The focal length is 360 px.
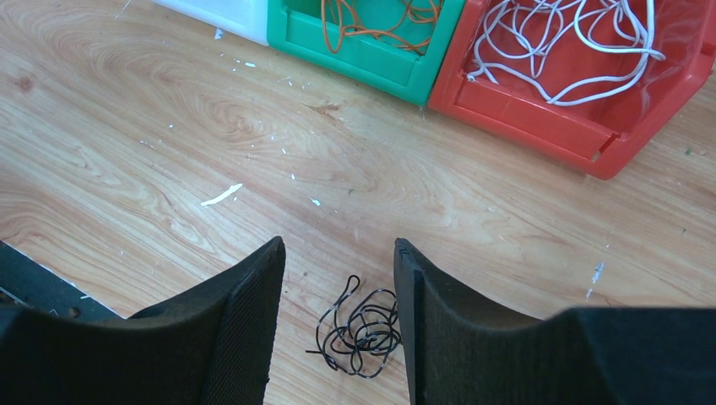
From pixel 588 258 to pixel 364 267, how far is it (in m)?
0.146

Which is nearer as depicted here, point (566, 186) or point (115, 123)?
point (566, 186)

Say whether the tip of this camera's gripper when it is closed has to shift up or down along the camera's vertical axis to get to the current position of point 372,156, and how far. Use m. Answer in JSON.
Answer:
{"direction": "up", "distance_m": 0.051}

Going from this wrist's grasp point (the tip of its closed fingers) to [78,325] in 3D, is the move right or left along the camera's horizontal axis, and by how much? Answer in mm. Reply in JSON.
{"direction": "left", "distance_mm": 25}

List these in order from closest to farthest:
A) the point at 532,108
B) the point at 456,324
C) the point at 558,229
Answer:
the point at 456,324 < the point at 532,108 < the point at 558,229

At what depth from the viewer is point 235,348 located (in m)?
0.084

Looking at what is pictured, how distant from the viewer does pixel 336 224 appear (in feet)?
0.838

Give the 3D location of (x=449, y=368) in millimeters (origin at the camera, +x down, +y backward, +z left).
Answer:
(29, -62, -16)

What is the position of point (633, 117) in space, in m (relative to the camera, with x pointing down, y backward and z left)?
(-0.046, -0.199, -0.155)

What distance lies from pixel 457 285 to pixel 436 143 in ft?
0.585

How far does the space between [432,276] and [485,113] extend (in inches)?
6.07

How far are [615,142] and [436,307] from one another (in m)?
0.186

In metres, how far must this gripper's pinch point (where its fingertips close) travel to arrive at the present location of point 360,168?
0.121

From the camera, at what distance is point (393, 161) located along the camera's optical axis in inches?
10.23

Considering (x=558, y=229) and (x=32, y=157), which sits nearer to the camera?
(x=558, y=229)

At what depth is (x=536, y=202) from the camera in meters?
0.244

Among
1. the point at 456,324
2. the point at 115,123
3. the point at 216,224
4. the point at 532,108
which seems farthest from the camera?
the point at 115,123

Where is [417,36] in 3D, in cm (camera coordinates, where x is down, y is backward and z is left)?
(-12.2, -27.0, -4.7)

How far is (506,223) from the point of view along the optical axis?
0.244 metres

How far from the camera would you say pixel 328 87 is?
10.88 inches

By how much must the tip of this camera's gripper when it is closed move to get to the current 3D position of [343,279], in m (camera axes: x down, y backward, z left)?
(0.034, -0.099, 0.002)

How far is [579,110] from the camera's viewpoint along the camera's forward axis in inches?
9.47

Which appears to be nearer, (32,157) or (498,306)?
(498,306)

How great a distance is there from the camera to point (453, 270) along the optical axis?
0.241 meters

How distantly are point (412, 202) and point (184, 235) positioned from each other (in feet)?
0.549

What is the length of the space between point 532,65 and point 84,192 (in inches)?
13.52

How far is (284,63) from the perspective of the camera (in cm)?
28.4
